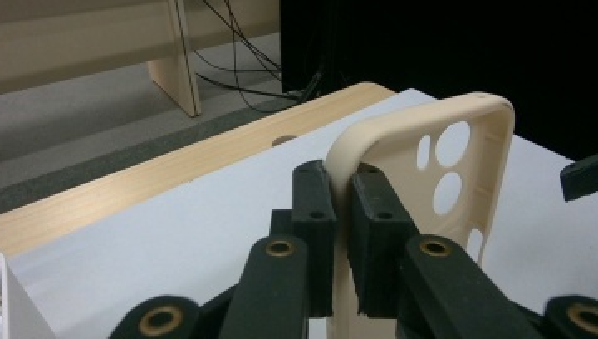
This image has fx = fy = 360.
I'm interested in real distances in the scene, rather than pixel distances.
Pixel (7, 125) is how far from pixel (515, 248)?
Answer: 2197 millimetres
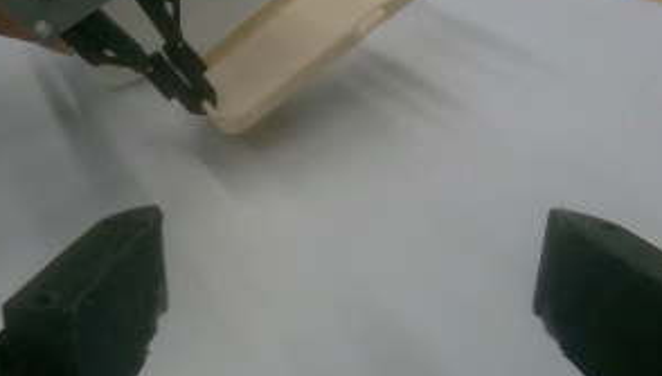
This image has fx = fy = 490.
Pixel (206, 39) is how far from pixel (19, 264)?
Answer: 207 millimetres
